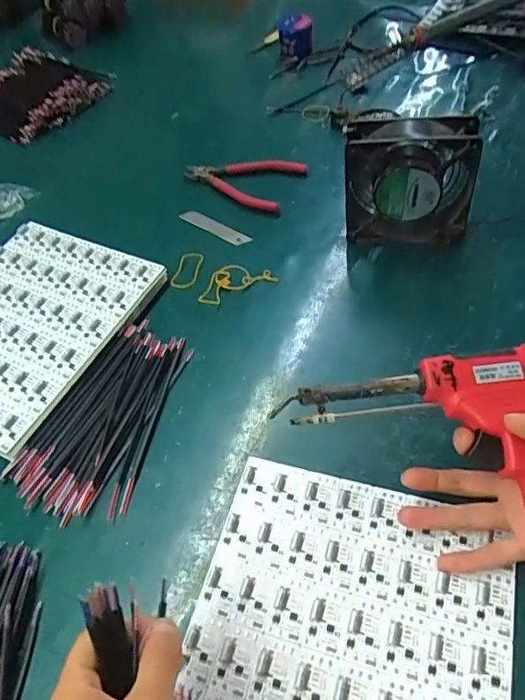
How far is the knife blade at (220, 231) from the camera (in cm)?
60.6
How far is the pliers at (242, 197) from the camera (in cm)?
64.7
